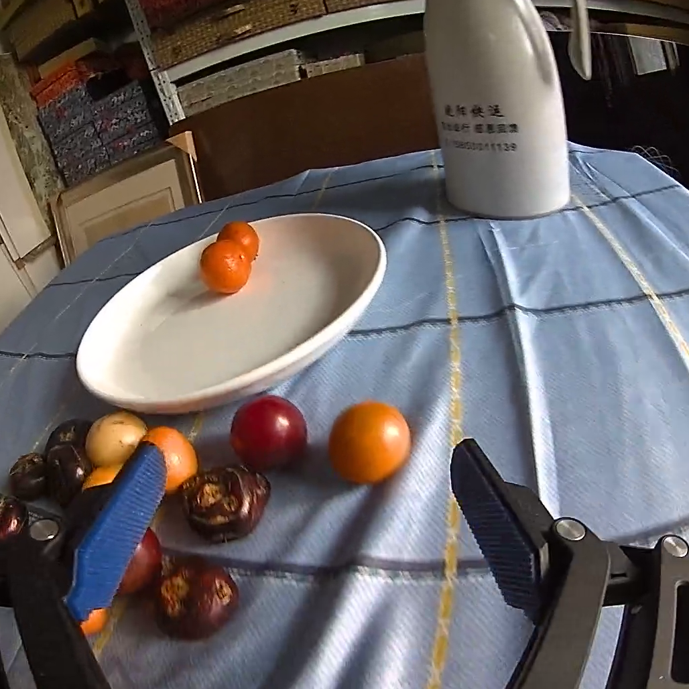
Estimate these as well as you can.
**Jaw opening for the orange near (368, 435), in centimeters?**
roughly 3.7 cm

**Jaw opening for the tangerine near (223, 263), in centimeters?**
roughly 4.5 cm

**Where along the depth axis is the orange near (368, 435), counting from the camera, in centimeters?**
roughly 17.5 cm

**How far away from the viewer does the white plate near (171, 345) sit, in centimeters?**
roughly 32.9 cm

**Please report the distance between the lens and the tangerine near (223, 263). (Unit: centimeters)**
roughly 34.3 cm

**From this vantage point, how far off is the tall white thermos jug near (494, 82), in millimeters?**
roughly 287 mm

